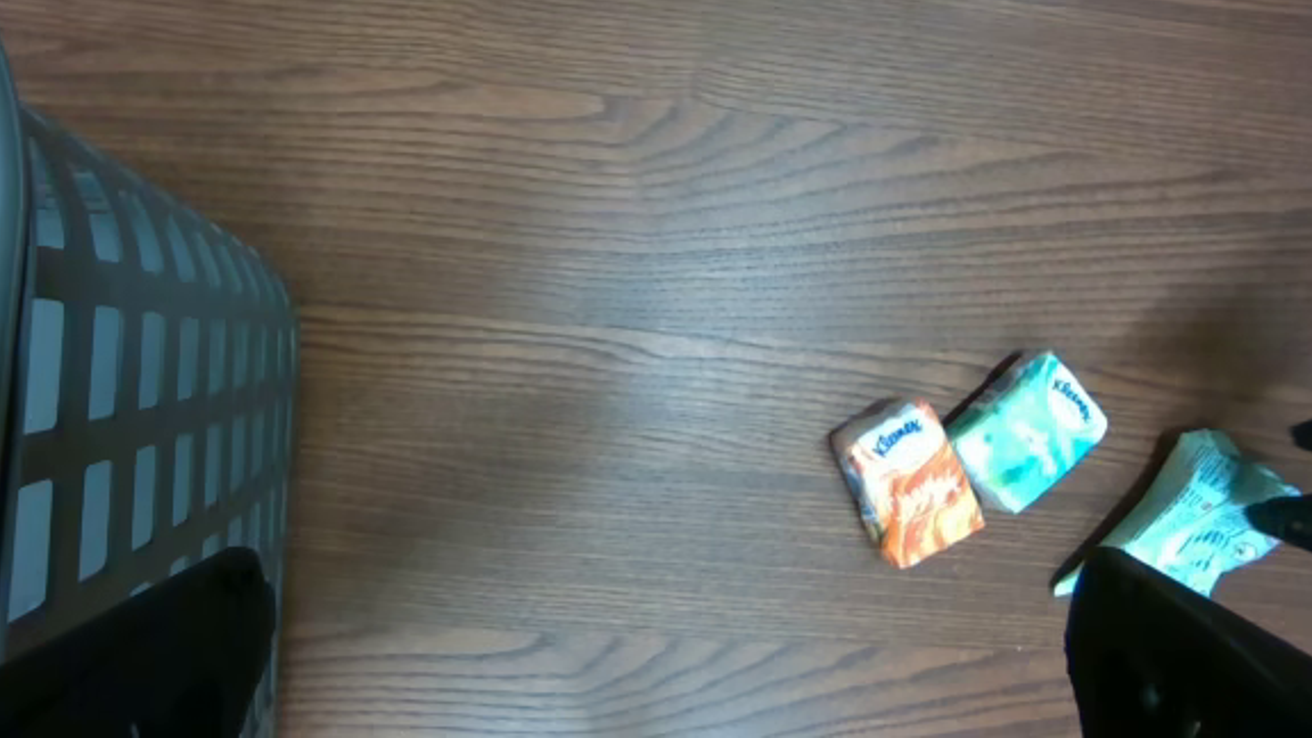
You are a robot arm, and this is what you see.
How wide does the orange packet measure?
A: 0.038 meters
B: 0.056 meters
C: 0.026 meters
Answer:
B
The length of the orange packet is what?
A: 0.080 meters
B: 0.037 meters
Answer:
A
Depth estimate for the orange packet, please.
A: 0.375 meters
B: 0.182 meters
Answer:
A
